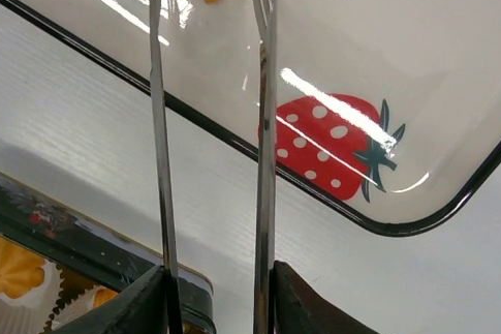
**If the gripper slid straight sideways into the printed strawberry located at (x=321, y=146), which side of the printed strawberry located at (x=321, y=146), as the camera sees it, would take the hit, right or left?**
left

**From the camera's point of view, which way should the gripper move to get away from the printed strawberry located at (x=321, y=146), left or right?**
left

